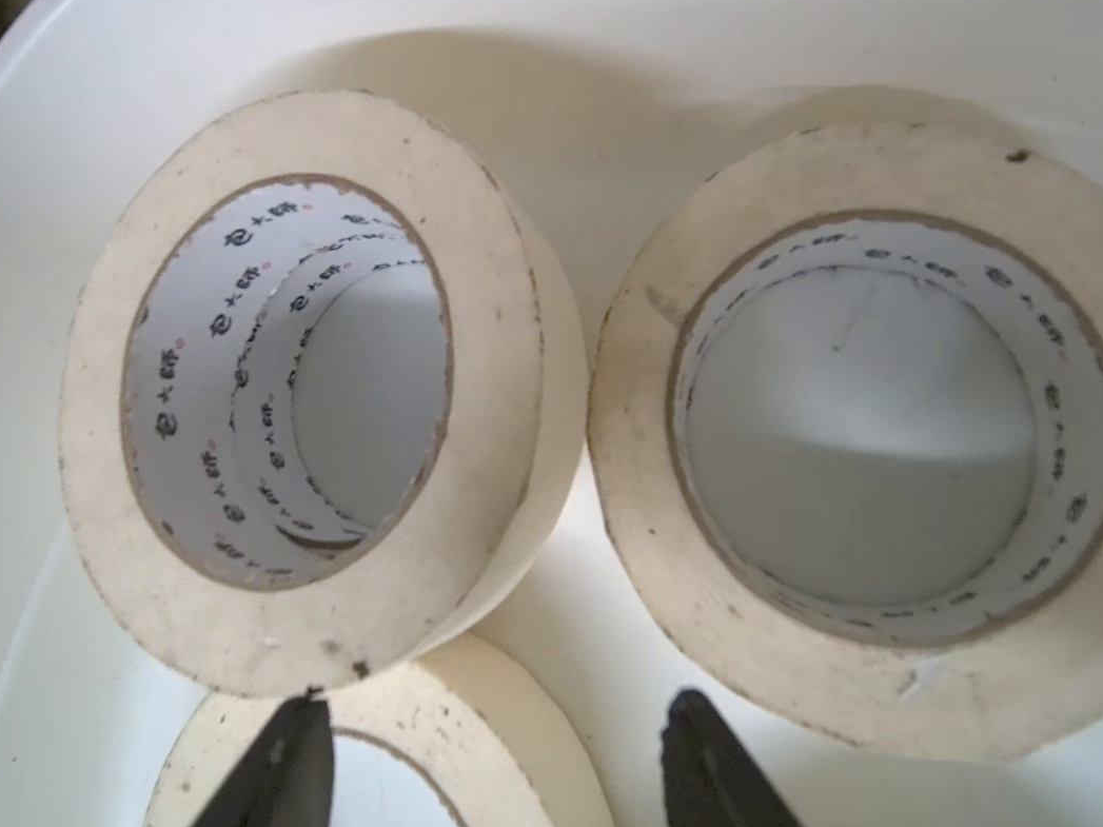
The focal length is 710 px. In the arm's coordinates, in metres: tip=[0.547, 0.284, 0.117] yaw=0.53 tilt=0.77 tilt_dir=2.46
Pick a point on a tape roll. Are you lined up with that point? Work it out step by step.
Tape roll: at (313, 531)
Where the gripper would land if it went straight down: (610, 636)
Gap right in the image: about -0.072 m
Gap up in the image: about 0.024 m
Image right, in the arm's axes = (cos(yaw), sin(yaw)) = (cos(0.53), sin(0.53)) = (0.863, 0.506)
Image up, in the arm's axes = (-sin(yaw), cos(yaw)) = (-0.506, 0.863)
Move = gap right * image right + gap up * image up = -0.072 * (0.863, 0.506) + 0.024 * (-0.506, 0.863) = (-0.074, -0.016) m
Target = tip + move = (0.547, 0.284) + (-0.074, -0.016) = (0.473, 0.268) m
Length of the move = sqrt((-0.074)^2 + (-0.016)^2) = 0.076 m
Lined up (within 0.02 m)? 0.076 >= 0.02, so no
